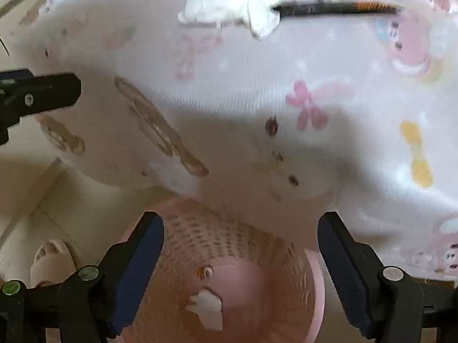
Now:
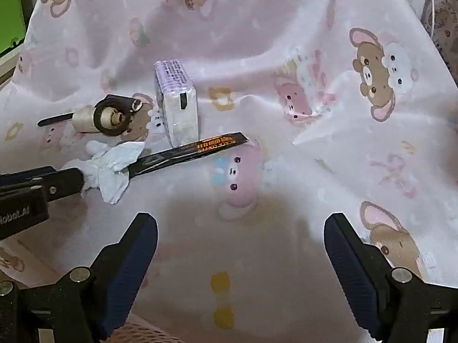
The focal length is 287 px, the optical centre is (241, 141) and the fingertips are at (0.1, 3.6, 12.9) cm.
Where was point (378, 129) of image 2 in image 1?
out of view
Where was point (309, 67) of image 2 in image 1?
out of view
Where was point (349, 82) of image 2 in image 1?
out of view
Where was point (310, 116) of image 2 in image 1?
[447, 12]
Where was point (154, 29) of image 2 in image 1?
out of view
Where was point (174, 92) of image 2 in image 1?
out of view
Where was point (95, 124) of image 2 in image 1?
out of view
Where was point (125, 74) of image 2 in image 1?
out of view
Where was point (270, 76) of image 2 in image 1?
out of view
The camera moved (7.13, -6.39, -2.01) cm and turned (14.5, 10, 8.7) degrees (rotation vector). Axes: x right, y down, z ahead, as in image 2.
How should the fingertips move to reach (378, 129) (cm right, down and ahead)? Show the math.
Same point in image 1: out of view, so can't triangulate
Depth by eye ≈ 25.0 cm
Right of the camera ≈ 13.0 cm
Down from the camera ≈ -1.2 cm
From the fingertips = (right, down, depth) - fingertips = (13.0, -1.2, 25.0) - (0.1, 3.6, 12.9) = (12.9, -4.8, 12.1) cm
Between the fingers? no
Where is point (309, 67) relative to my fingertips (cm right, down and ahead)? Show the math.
Same point in image 1: out of view, so can't triangulate
Depth by eye ≈ 25.0 cm
Right of the camera ≈ 6.2 cm
Down from the camera ≈ -6.7 cm
From the fingertips = (right, down, depth) - fingertips = (6.2, -6.7, 25.0) - (0.1, 3.6, 12.9) = (6.1, -10.3, 12.1) cm
Between the fingers? no
